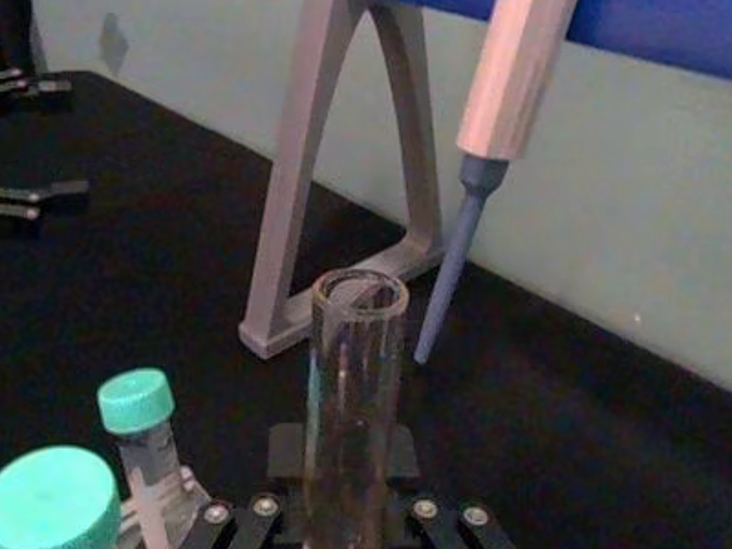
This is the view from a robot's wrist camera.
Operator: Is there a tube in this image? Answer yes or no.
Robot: yes
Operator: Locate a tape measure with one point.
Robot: I can't answer that: there isn't a tape measure in the photo.
